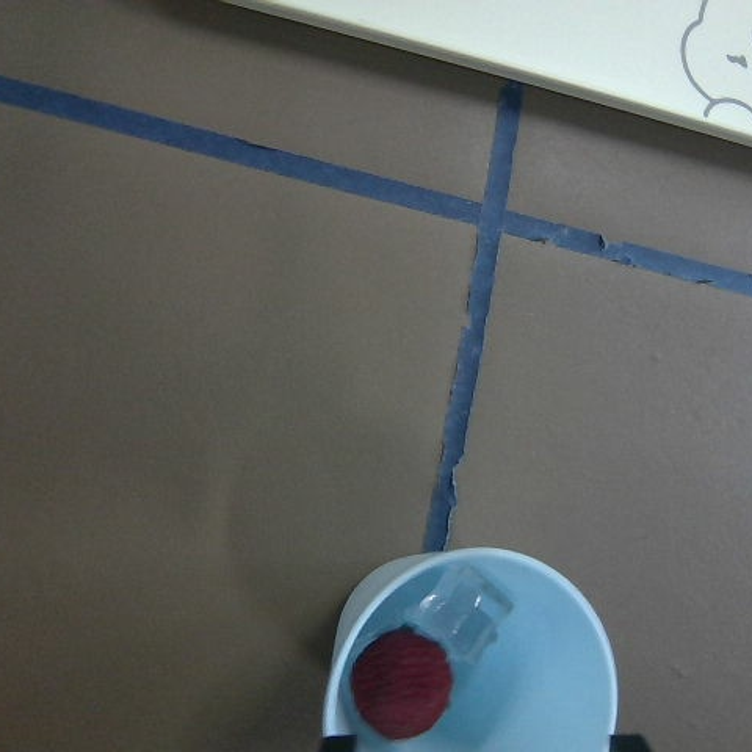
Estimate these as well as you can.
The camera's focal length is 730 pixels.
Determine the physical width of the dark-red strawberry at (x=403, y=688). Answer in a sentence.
I'd put it at 3.1 cm.
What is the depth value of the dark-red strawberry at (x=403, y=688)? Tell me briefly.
About 22.4 cm from the camera.
